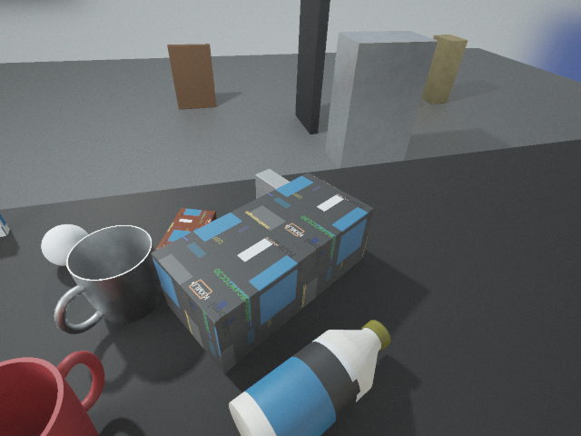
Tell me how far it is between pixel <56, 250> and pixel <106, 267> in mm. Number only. 73
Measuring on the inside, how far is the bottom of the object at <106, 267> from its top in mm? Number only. 84
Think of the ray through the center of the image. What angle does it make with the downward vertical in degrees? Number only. 51
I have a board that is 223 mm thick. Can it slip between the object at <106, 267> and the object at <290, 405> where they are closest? No.
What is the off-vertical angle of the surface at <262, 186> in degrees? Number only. 1
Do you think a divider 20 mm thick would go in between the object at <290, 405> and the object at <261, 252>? Yes.
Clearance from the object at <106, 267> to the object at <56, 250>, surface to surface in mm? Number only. 56
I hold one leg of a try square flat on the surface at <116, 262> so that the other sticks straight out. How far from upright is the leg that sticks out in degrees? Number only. 84
